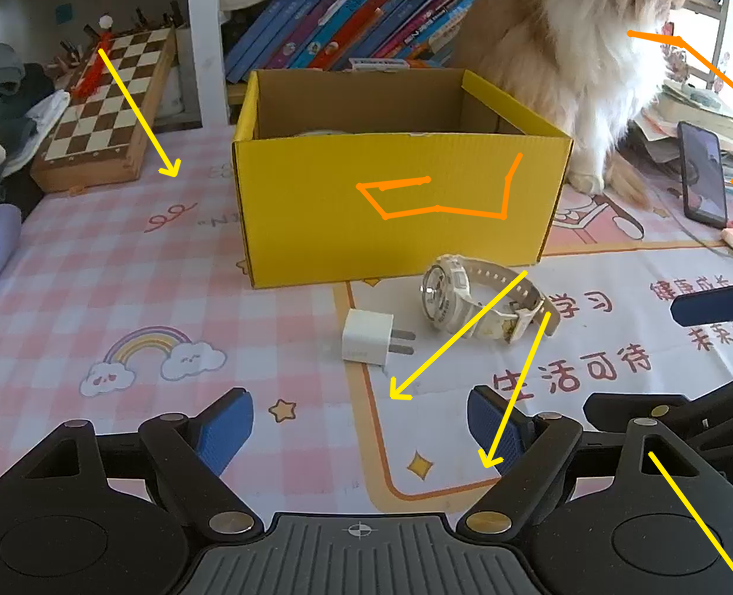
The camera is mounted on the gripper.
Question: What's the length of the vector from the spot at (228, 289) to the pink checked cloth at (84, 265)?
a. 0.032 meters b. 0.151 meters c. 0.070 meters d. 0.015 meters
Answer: b. 0.151 meters

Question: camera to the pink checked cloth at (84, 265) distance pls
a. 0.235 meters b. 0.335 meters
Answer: b. 0.335 meters

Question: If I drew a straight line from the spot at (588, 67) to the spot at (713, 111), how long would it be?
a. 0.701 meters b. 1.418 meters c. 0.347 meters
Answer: c. 0.347 meters

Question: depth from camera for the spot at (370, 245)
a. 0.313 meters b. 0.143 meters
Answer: a. 0.313 meters

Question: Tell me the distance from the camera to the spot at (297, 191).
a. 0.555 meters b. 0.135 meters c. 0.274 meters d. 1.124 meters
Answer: c. 0.274 meters

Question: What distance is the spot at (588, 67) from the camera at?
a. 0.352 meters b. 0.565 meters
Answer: a. 0.352 meters

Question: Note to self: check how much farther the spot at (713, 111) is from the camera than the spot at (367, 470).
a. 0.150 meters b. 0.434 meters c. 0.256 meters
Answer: c. 0.256 meters

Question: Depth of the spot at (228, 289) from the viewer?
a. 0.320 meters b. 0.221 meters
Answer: a. 0.320 meters

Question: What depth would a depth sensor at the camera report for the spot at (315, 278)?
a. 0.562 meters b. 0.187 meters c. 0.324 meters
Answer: c. 0.324 meters

